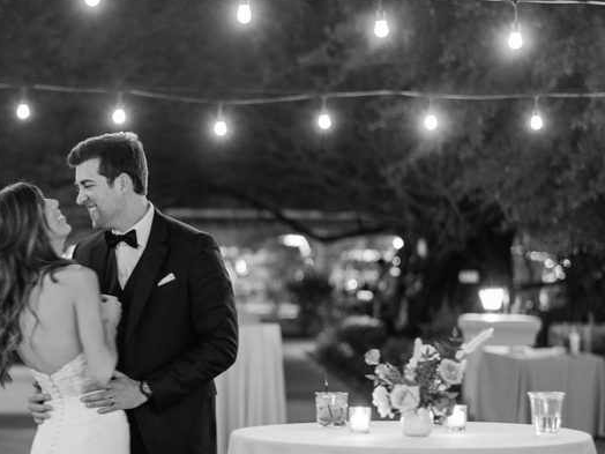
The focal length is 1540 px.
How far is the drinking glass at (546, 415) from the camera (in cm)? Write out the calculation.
Edge pixels: (546, 391), (546, 434)
Actual size ≈ 12.4 cm
Size in the image = 434 − 391 = 43 px
Depth = focal length × actual size ÷ size in the image = 1540 × 12.4 ÷ 43 = 444.1 cm
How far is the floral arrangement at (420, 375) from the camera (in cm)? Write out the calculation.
Edge pixels: (364, 357), (488, 341)
Actual size ≈ 36.8 cm
Size in the image = √((488 − 364)² + (357 − 341)²) = 125 px
Depth = focal length × actual size ÷ size in the image = 1540 × 36.8 ÷ 125 = 453.4 cm
